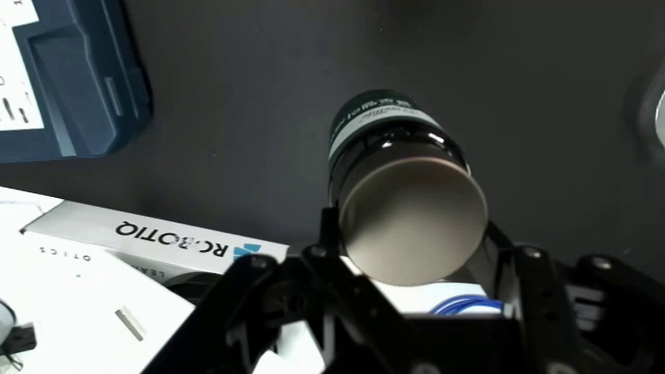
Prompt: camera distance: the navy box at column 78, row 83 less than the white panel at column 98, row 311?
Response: yes

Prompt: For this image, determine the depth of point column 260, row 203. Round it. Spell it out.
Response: fifty-eight centimetres

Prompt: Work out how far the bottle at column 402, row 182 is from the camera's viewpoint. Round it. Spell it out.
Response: fourteen centimetres

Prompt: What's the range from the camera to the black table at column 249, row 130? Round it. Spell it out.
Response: fifty-three centimetres

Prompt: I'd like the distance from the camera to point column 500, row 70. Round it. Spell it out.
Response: forty-eight centimetres

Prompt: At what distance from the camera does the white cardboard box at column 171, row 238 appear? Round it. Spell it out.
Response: fifty-seven centimetres

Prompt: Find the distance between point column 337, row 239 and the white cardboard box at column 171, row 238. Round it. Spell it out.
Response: fifty centimetres

